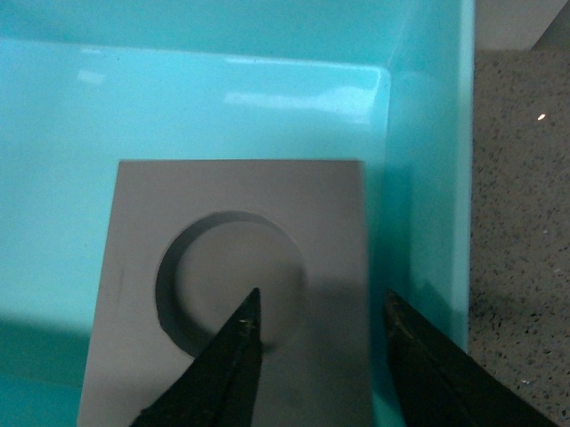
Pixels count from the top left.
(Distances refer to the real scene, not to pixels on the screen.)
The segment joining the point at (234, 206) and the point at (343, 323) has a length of 5.3 centimeters.
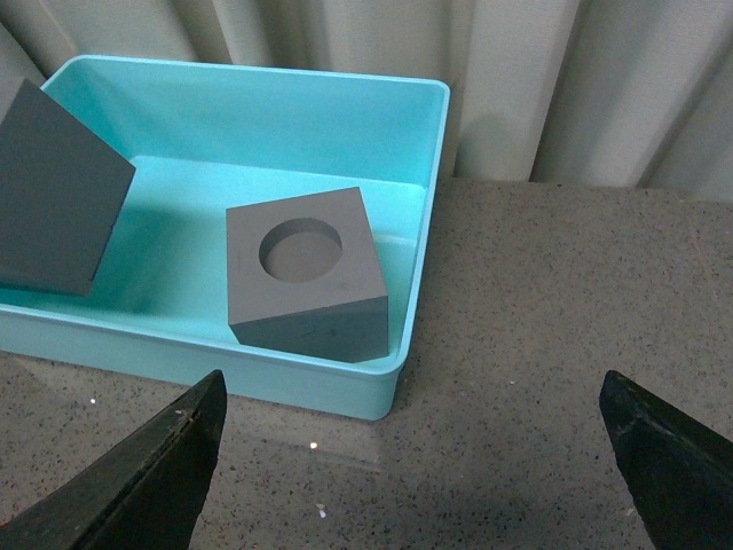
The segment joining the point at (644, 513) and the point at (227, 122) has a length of 40.5 centimeters.
